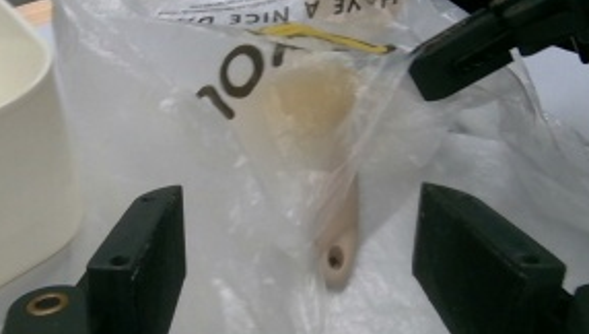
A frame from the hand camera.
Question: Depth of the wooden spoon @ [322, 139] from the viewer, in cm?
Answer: 27.4cm

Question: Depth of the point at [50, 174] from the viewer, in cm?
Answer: 17.8cm

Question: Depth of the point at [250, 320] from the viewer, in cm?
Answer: 19.7cm

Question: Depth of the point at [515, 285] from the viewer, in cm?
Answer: 7.3cm

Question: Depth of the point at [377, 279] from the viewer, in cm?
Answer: 22.0cm

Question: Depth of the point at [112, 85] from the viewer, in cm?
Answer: 30.0cm

